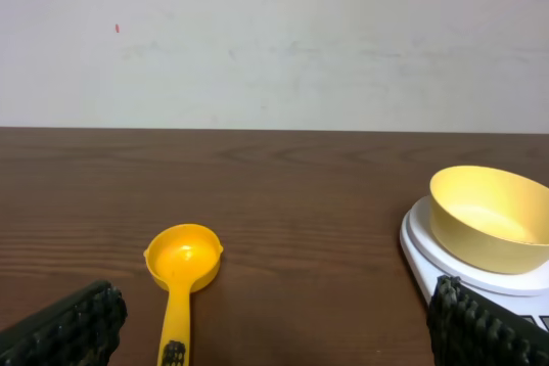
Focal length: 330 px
From the end effector fingertips to the scale at pixel <548, 294> it is 29 cm.
For the pale yellow-green bowl at pixel <505, 223> versus the yellow scoop at pixel <182, 252>, the item nearer the tool tip is the yellow scoop.
